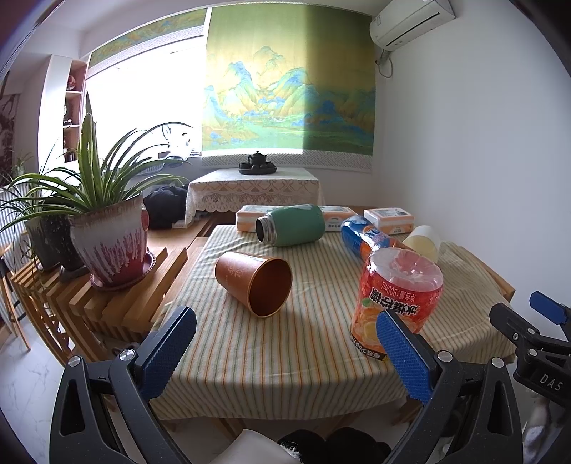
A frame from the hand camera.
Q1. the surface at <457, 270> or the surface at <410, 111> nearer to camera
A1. The surface at <457, 270>

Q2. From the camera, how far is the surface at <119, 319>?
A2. 25.6 cm

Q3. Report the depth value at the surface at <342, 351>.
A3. 21.2 cm

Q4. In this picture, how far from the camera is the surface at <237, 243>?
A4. 44.4 cm

